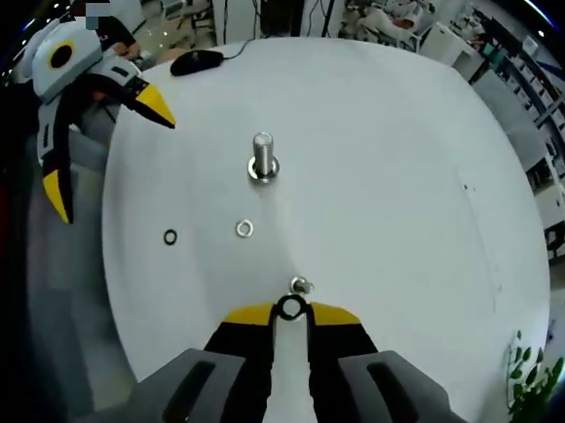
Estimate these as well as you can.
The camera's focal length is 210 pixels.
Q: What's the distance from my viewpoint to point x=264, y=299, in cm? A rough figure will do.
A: 20cm
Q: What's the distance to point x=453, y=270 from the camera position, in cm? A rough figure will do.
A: 22cm
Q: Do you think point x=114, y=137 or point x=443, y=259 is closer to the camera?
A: point x=443, y=259
